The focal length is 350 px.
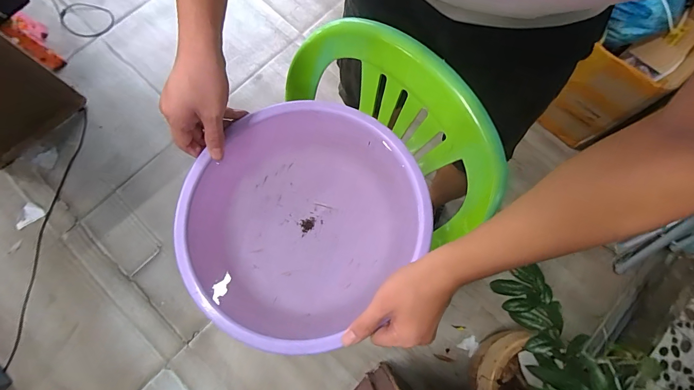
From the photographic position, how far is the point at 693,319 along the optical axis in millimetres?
1170

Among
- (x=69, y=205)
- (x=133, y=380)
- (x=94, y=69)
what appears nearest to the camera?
(x=133, y=380)

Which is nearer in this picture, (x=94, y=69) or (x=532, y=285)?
(x=532, y=285)

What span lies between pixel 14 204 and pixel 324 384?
4.402 ft

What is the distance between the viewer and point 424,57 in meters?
0.496

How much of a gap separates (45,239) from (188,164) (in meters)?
0.533

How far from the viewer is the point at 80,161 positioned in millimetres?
1289

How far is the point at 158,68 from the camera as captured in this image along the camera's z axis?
1.450m

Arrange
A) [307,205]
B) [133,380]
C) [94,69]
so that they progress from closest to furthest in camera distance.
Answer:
[307,205]
[133,380]
[94,69]

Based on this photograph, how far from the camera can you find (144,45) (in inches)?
56.74

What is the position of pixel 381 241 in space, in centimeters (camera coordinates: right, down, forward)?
(4.9, 6.6, 49.1)

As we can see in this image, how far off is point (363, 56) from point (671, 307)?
4.570 ft

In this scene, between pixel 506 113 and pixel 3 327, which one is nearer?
pixel 506 113

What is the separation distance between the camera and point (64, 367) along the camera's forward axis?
3.588 feet

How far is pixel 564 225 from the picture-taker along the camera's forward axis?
0.309m

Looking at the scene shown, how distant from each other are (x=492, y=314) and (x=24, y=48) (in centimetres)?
186.9

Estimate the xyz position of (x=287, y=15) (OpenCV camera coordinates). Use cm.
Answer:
(-25.3, -76.0, 146.0)

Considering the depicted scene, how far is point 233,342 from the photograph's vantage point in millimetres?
1115

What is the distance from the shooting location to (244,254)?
1.615ft

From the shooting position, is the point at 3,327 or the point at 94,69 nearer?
the point at 3,327

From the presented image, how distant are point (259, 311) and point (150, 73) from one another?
1349 millimetres

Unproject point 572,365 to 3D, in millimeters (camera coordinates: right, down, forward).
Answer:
(358, 271, 550)

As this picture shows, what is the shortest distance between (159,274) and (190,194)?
35.49 inches
